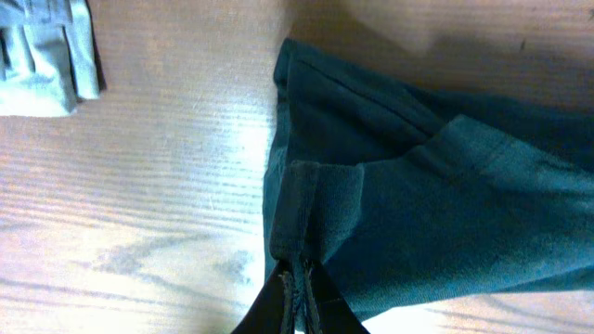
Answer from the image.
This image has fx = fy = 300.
How far away from the viewer does point x=41, y=18 sit?
a) 31.7 cm
b) 22.5 cm
c) 16.0 cm
d) 44.7 cm
c) 16.0 cm
Compared with point x=408, y=172, is point x=102, y=317 closer to the camera?
a) Yes
b) No
b) No
depth from camera for point x=238, y=68
a) 12.4 cm
b) 27.5 cm
c) 18.5 cm
c) 18.5 cm
please estimate depth for point x=468, y=247
a) 9.0 cm
b) 18.8 cm
b) 18.8 cm
How far into the scene is point x=322, y=64, counting from the camera?
a) 8.4 cm
b) 17.9 cm
b) 17.9 cm
depth of point x=393, y=154
a) 19.3 cm
b) 10.0 cm
a) 19.3 cm
